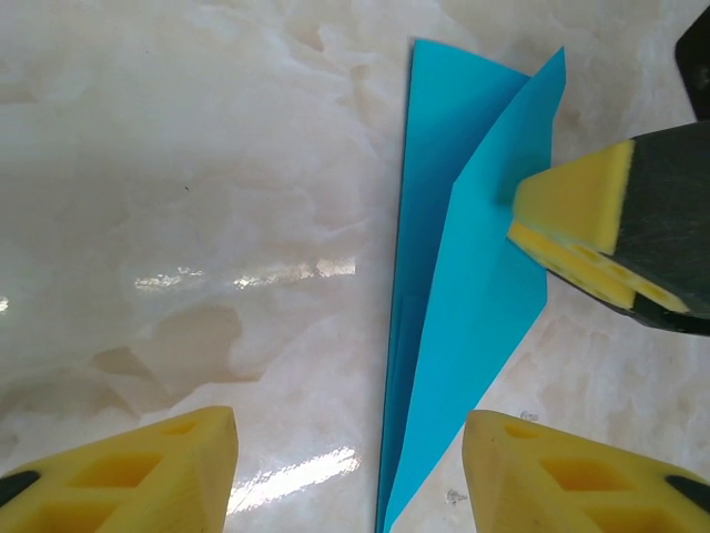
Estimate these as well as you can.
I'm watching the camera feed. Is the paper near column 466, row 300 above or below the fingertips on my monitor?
above
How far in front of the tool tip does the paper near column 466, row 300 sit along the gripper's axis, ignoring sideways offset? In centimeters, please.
8.2
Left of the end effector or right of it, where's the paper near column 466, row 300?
right
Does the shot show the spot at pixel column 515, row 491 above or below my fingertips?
below
